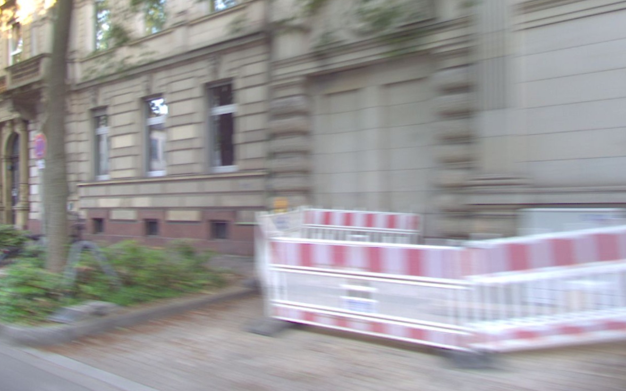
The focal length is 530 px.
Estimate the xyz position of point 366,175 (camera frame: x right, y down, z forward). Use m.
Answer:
(1.02, -0.39, 10.61)

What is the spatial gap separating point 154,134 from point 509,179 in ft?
32.5

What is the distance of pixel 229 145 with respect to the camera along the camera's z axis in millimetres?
17786

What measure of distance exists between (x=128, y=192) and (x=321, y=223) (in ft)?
21.6

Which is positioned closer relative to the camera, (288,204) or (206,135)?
(288,204)

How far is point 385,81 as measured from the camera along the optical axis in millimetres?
10366

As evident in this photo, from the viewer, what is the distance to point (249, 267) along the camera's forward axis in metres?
10.3

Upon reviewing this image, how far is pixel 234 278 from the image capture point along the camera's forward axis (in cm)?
852

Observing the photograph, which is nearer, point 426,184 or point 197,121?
point 426,184

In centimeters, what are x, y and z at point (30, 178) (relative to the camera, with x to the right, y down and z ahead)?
(-990, -56, 1745)

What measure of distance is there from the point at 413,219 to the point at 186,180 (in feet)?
19.1

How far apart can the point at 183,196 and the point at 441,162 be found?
6.50 metres

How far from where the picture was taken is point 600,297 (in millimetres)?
5070

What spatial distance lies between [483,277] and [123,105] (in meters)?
12.2

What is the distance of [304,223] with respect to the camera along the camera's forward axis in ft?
33.4

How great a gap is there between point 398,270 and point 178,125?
9246 mm

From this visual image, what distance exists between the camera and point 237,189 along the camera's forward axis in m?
12.1

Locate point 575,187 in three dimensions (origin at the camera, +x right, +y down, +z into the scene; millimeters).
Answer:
(3805, -121, 8387)

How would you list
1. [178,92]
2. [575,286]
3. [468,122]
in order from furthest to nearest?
[178,92] → [468,122] → [575,286]

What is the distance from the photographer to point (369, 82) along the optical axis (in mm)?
10564

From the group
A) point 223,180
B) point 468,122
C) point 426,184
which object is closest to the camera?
point 468,122

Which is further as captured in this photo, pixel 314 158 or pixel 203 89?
pixel 203 89

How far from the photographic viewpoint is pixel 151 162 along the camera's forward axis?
1447 centimetres
